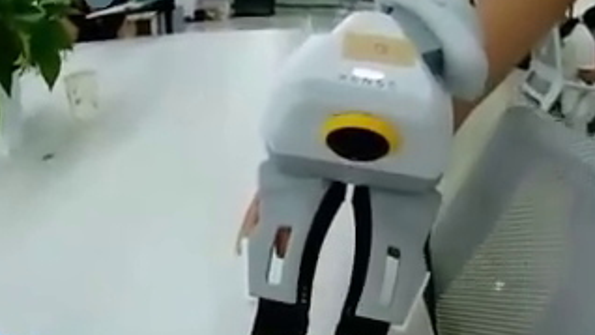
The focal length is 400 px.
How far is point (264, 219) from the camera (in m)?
0.177
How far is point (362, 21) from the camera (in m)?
0.147
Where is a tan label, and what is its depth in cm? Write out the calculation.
Position in the image: (373, 49)
Endpoints: (342, 44), (417, 54)
Apparent span = √((417 - 342)² + (54 - 44)²) = 76 px
Real span ≈ 2.8 cm
Depth = focal length × real span / apparent span = 400 × 2.8 / 76 = 14.7 cm
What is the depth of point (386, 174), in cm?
15.9
